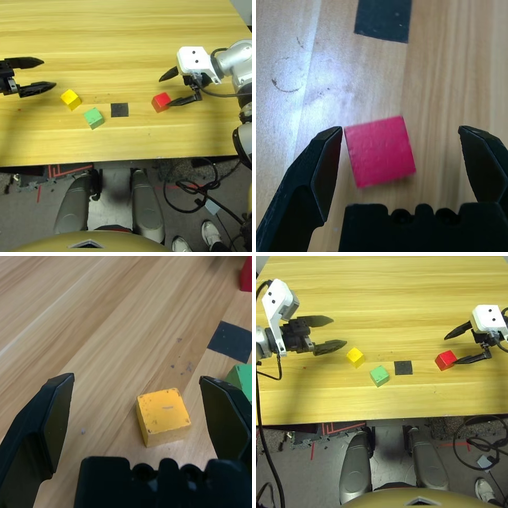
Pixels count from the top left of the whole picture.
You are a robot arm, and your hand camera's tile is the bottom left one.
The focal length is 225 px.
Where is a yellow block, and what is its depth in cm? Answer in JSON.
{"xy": [163, 417], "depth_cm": 18.9}
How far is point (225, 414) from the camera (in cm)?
9.4
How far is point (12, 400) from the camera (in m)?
0.244
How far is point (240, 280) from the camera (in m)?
0.330
